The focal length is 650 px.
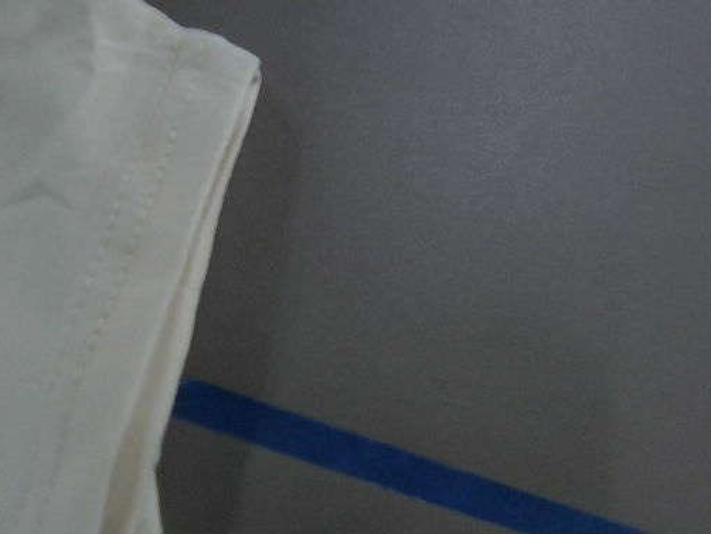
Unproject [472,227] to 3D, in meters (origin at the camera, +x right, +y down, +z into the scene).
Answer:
(0.030, -0.010, 0.169)

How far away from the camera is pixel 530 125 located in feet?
0.580

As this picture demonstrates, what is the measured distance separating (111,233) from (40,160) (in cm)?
2.3

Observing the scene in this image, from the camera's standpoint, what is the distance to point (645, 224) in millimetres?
177

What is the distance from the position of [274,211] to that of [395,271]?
1.32 inches

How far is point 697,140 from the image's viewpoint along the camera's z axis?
0.185m

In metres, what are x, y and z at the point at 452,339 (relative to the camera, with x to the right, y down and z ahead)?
(0.024, 0.018, 0.164)

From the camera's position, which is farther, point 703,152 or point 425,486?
point 703,152

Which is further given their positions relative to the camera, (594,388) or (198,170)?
(594,388)

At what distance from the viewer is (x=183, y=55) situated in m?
0.152

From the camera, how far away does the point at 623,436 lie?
0.170 m

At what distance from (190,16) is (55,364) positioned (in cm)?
9.0

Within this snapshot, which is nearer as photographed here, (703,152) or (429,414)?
(429,414)

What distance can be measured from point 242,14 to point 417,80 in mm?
48

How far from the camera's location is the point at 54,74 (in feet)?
0.477

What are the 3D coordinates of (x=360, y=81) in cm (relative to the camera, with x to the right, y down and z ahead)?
(0.1, -4.8, 17.0)

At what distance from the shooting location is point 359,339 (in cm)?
16.0

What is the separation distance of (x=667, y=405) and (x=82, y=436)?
0.144 m

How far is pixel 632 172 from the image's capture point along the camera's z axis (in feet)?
0.589

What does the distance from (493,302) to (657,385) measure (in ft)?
0.167

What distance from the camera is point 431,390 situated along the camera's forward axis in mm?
162
